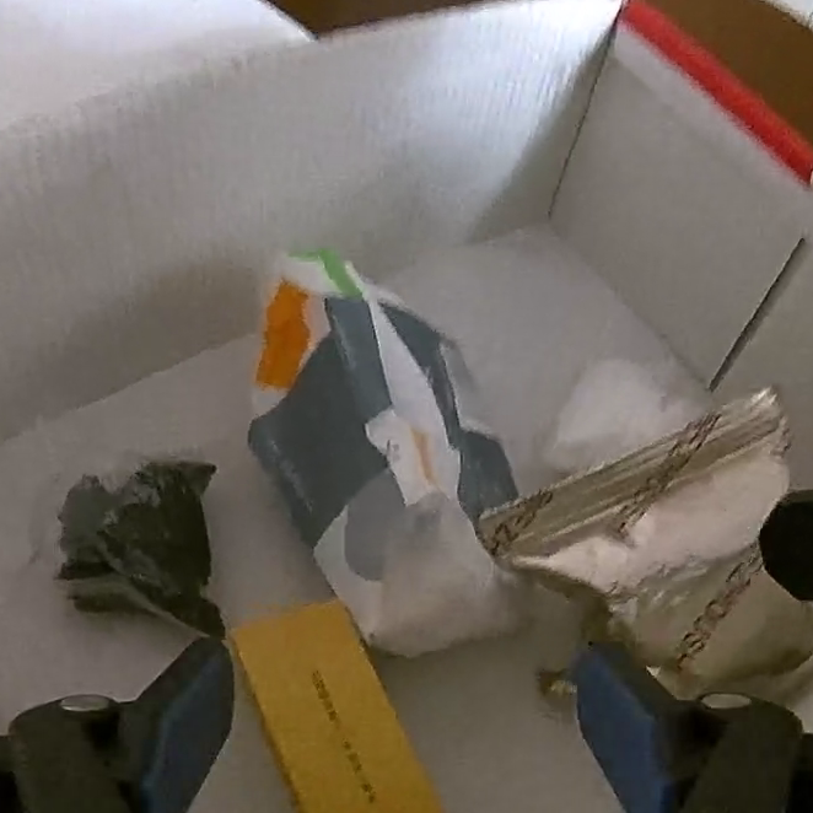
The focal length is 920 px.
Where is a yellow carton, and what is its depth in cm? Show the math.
Location: (344, 775)
Opposite edges: (280, 773), (400, 722)
Apparent size = √((400 - 280)² + (773 - 722)²) = 130 px
True size ≈ 3.1 cm
Depth = focal length · true size / apparent size = 920 · 3.1 / 130 = 21.9 cm
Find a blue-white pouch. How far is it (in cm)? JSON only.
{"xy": [381, 468], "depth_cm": 21.6}
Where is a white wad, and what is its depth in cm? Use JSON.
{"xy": [619, 407], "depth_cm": 29.4}
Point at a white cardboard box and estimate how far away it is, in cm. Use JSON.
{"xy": [195, 171], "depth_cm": 24.0}
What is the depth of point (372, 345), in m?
0.239
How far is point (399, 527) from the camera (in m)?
0.209
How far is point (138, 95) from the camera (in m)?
0.210
